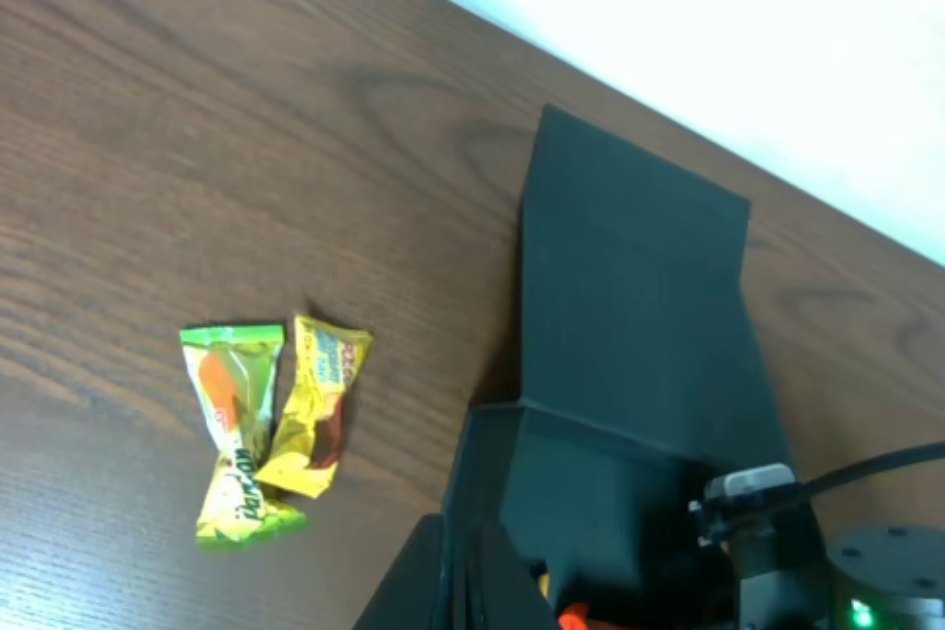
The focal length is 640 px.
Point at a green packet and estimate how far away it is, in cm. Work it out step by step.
Position in the image: (228, 352)
Edge pixels: (234, 326), (253, 540)
Apparent span = √((253 − 234)² + (540 − 326)²) = 215 px
True span ≈ 12.1 cm
Depth = focal length × true span ÷ apparent span = 640 × 12.1 ÷ 215 = 36.0 cm
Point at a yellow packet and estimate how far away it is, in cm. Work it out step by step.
Position in the image: (332, 348)
Edge pixels: (291, 491), (334, 327)
Apparent span = √((334 − 291)² + (491 − 327)²) = 170 px
True span ≈ 9.6 cm
Depth = focal length × true span ÷ apparent span = 640 × 9.6 ÷ 170 = 36.1 cm
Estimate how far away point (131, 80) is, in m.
0.384
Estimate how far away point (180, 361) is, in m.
0.369
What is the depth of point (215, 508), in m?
0.333
